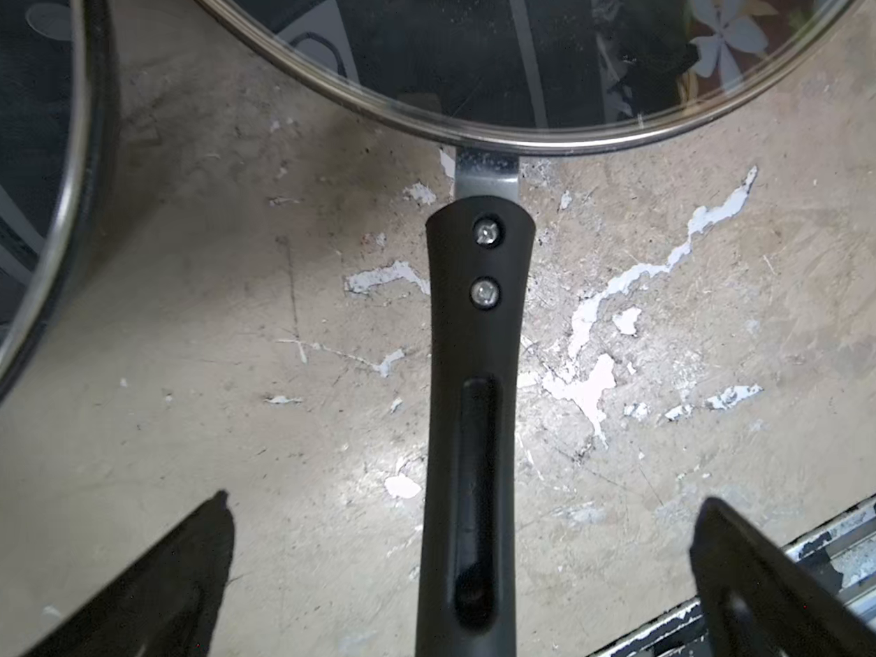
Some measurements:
The gripper's remaining advance to be level with the black handle located at (473, 395) is 2 inches.
